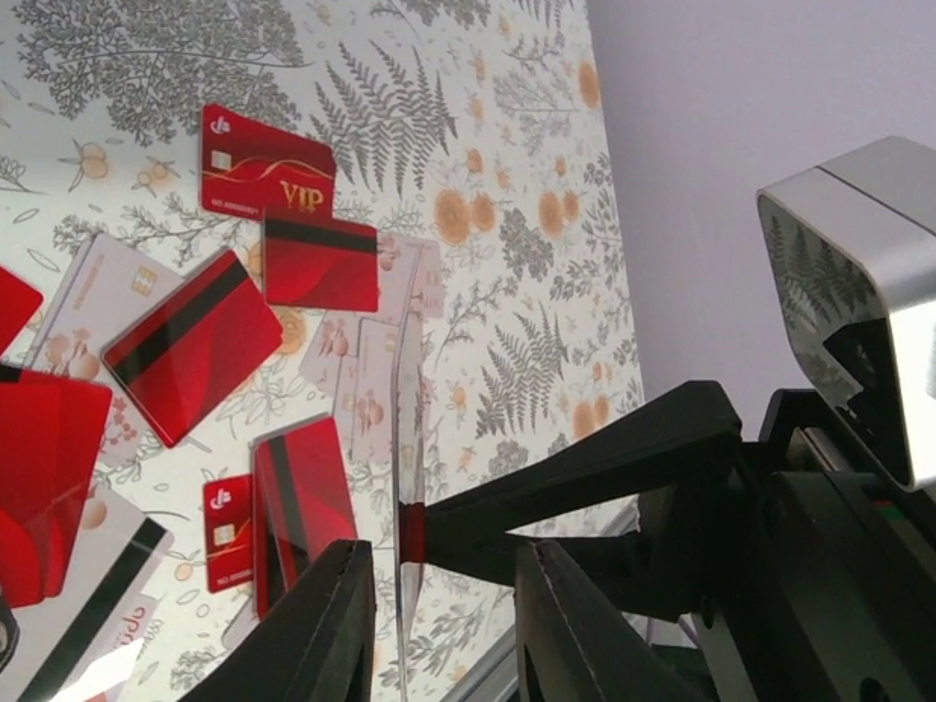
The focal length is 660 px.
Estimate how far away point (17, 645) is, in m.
0.248
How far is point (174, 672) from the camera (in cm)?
29.8
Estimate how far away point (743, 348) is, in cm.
70.7
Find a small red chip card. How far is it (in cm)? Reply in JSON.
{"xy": [230, 554], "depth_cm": 32.3}
